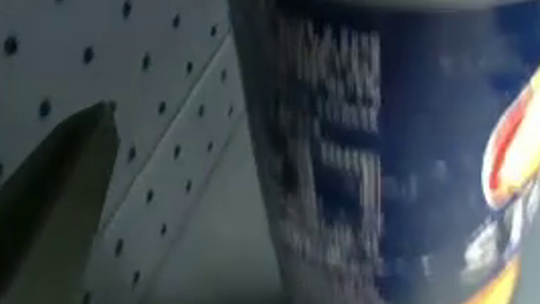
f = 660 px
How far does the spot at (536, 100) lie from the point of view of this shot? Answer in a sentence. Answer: The camera's distance to the spot at (536, 100) comes out to 11.0 cm.
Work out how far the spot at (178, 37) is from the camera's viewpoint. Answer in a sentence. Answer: The camera is separated from the spot at (178, 37) by 29.6 cm.
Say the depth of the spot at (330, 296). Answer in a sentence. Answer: The spot at (330, 296) appears at a camera distance of 15.9 cm.
